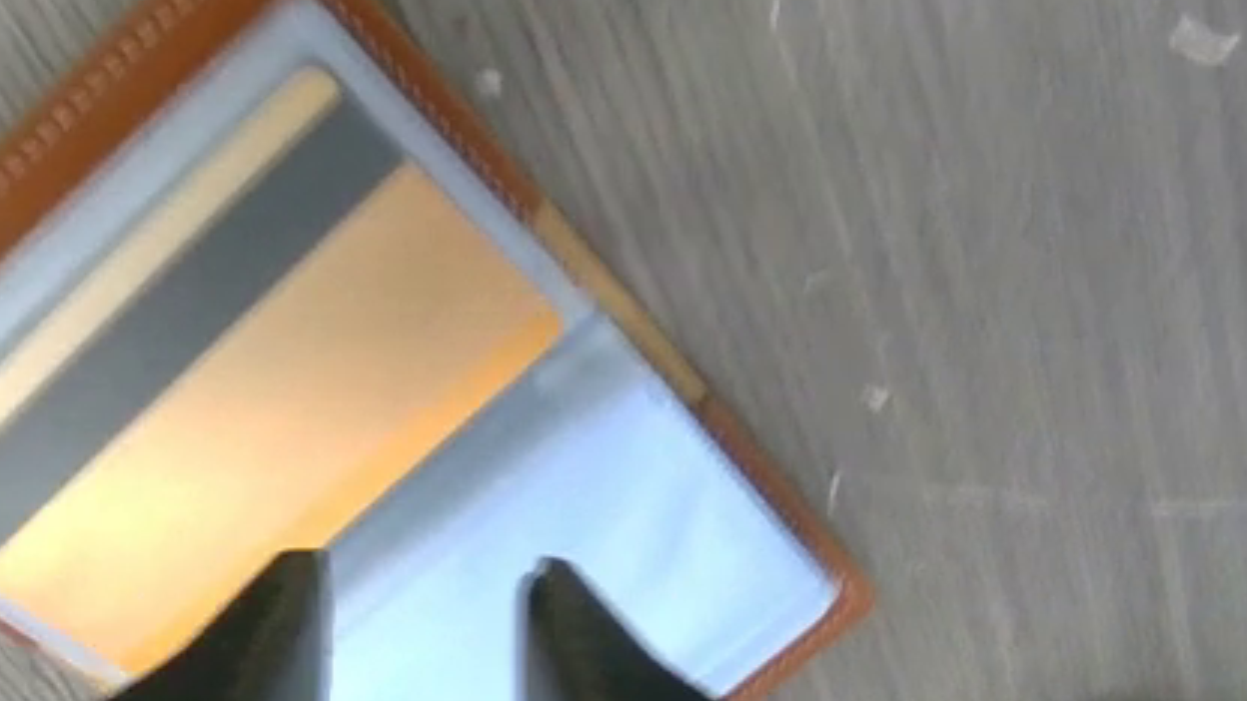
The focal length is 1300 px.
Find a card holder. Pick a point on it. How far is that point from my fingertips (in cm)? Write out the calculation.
Where the fingertips would meet: at (413, 581), depth ≈ 14.9 cm
Card holder: at (247, 331), depth ≈ 17.5 cm
Ahead = object depth - fingertip depth = 17.5 - 14.9 = 2.6 cm
Right of the fingertips ≈ -2.3 cm
Down from the fingertips ≈ -3.0 cm
Total distance = √(ahead² + right² + down²) = √(2.6² + (-2.3)² + (-3.0)²) = 4.6 cm
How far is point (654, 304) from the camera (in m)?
0.199
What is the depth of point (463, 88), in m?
0.177
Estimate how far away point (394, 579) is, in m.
0.198
